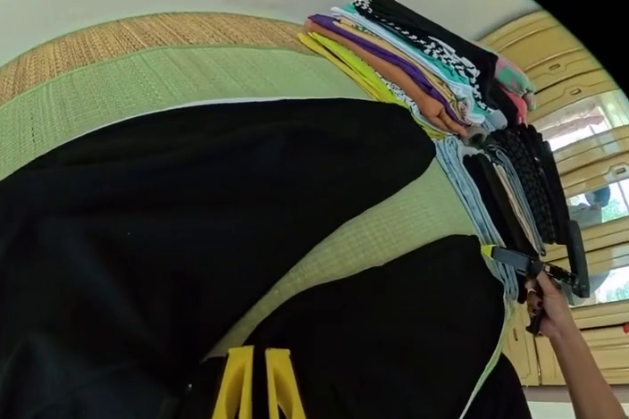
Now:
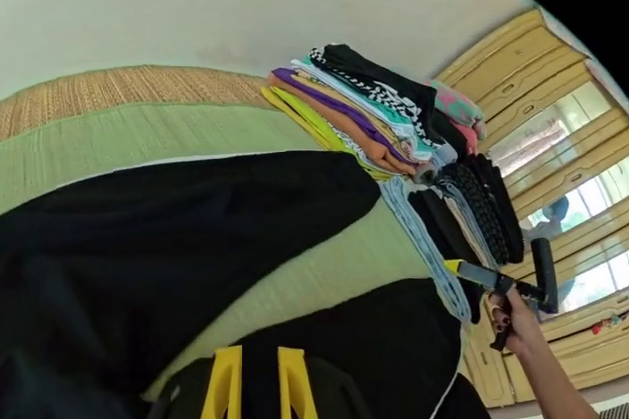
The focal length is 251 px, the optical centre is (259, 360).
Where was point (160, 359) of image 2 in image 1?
[209, 335]
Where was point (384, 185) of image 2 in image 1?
[438, 144]
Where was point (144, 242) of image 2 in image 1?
[184, 194]
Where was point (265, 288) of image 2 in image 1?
[324, 250]
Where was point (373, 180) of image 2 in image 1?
[428, 138]
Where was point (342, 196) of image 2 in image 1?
[398, 152]
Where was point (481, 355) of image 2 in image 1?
[513, 330]
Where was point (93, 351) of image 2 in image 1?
[129, 328]
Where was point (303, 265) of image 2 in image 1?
[363, 226]
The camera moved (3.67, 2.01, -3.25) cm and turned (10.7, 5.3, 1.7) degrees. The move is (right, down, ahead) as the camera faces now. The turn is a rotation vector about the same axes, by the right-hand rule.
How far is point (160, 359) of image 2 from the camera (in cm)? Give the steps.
Match in image 1: (209, 335)
Lens distortion: small
Without the rotation = (209, 335) rotated by (-10.7, -5.3, -1.7) degrees = (184, 384)
Parallax in y = 384 - 359 = 25 px
Pixels from centre = 384 - 360 = 24 px
Depth = (focal length * move down - pixels from centre * move ahead) / parallax = (251 * 2.01 - 24 * (-3.25)) / 25 = (504.51 - (-78)) / 25 = 582.51 / 25 = 23.3 cm
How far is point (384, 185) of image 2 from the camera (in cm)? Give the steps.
Match in image 1: (438, 144)
Lens distortion: too large to triangulate
Depth by eye: about 52.7 cm
